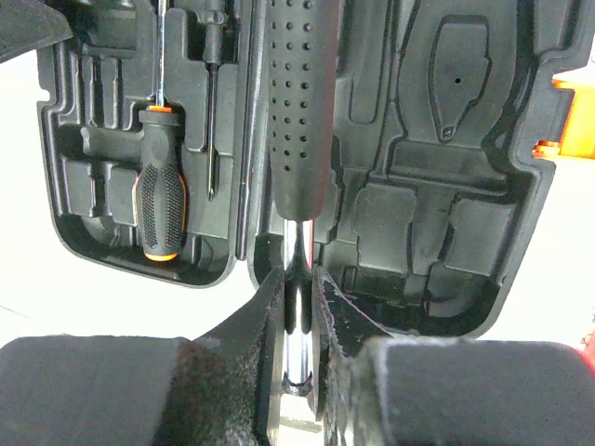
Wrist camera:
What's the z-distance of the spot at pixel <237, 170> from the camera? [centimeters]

21.4 cm

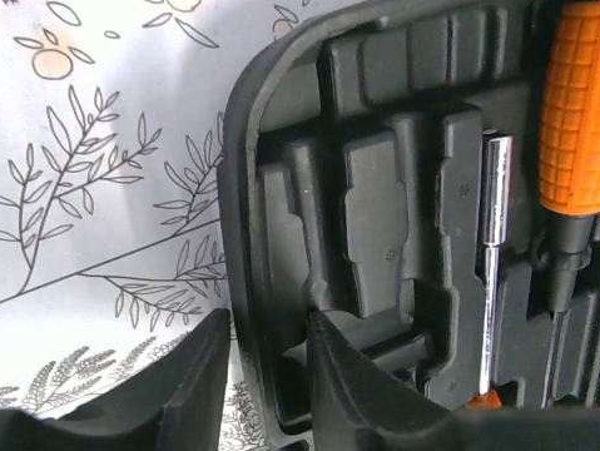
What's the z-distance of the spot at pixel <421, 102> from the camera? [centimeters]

13.7 cm

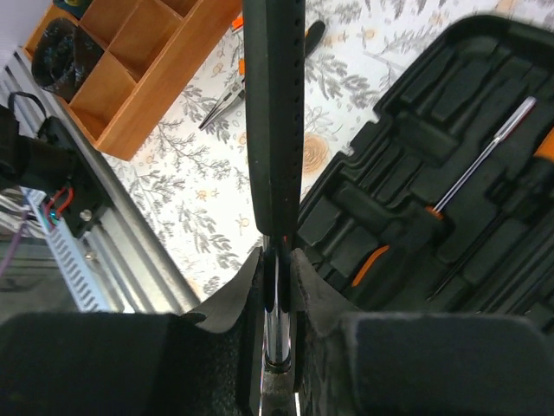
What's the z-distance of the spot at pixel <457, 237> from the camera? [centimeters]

23.7 cm

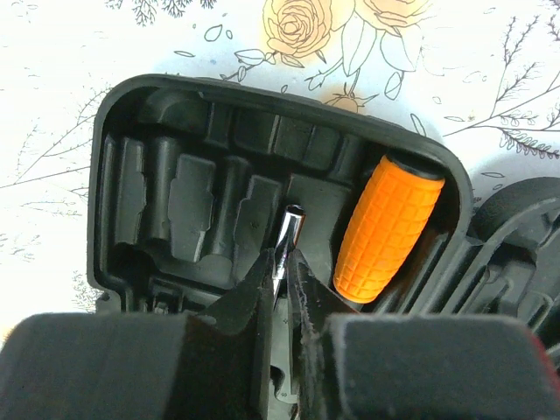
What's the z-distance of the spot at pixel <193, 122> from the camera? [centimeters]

14.0 cm

